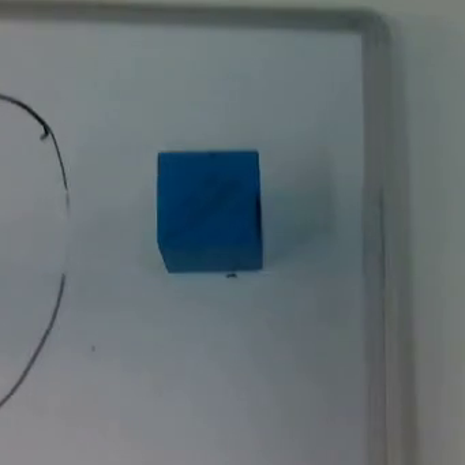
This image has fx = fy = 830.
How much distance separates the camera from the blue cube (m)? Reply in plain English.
The distance between the camera and the blue cube comes out to 0.388 meters.
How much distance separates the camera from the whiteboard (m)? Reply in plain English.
The distance between the camera and the whiteboard comes out to 0.402 meters.
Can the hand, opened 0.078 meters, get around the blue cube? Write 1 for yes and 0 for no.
1
